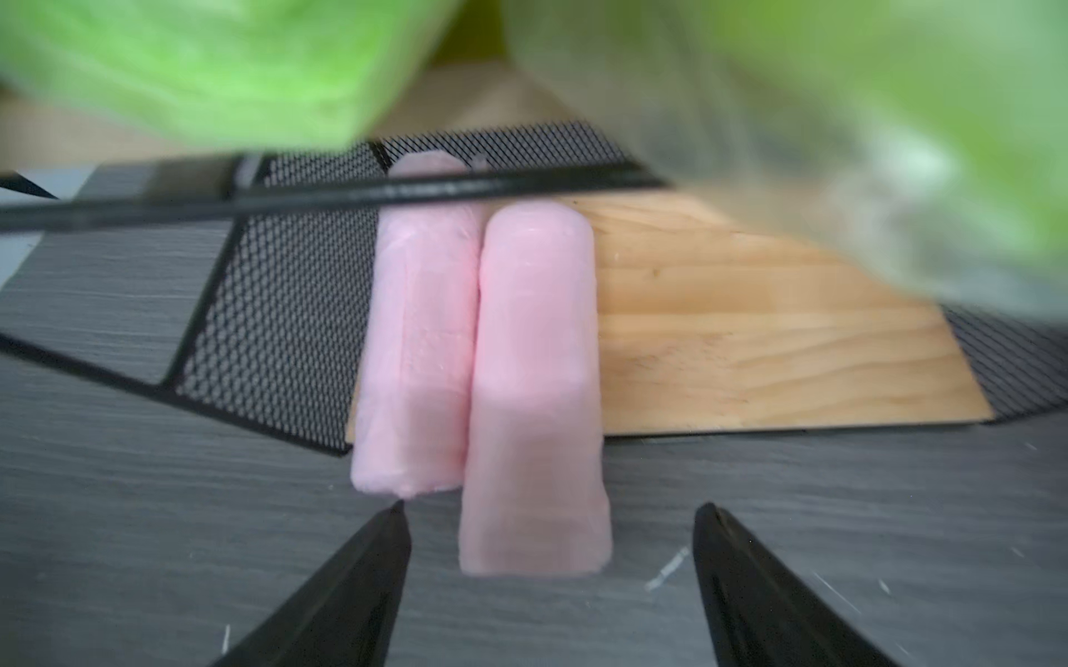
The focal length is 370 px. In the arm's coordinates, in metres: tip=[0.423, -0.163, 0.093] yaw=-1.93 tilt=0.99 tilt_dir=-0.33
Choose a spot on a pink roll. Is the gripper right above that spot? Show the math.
Pink roll: pixel (535, 526)
Where the gripper would land: (548, 534)
Offset right in the picture ≈ -0.004 m
Offset up in the picture ≈ 0.002 m
Picture right, in the arm's axes = (cos(yaw), sin(yaw)) = (cos(-1.93), sin(-1.93)) = (-0.352, -0.936)
Picture up, in the arm's axes = (-sin(yaw), cos(yaw)) = (0.936, -0.352)
Move = offset right × picture right + offset up × picture up = -0.004 × (-0.352, -0.936) + 0.002 × (0.936, -0.352) = (0.003, 0.003) m
Target = tip + move = (0.423, -0.163) + (0.003, 0.003) = (0.426, -0.160) m
Distance to move = √(0.003² + 0.003²) = 0.004 m
Lined up (within 0.02 m)? 0.004 < 0.02, so yes
